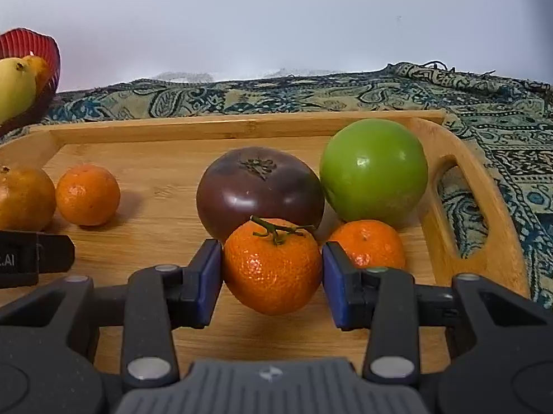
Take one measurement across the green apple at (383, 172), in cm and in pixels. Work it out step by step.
True span ≈ 5.8 cm
Endpoints: (320, 164), (428, 178)
Apparent span = √((428 − 320)² + (178 − 164)²) = 109 px
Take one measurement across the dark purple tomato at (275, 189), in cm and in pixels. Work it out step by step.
True span ≈ 6.3 cm
Endpoints: (196, 200), (320, 183)
Apparent span = √((320 − 196)² + (200 − 183)²) = 125 px
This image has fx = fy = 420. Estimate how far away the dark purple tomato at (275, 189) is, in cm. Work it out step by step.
Distance = focal length × true span ÷ apparent span = 420 × 6.3 ÷ 125 = 21.2 cm
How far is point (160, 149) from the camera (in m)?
0.335
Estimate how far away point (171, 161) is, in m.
0.315
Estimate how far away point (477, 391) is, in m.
0.048
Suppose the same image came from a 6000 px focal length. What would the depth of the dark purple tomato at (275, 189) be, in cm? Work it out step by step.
Distance = focal length × true span ÷ apparent span = 6000 × 6.3 ÷ 125 = 302.4 cm
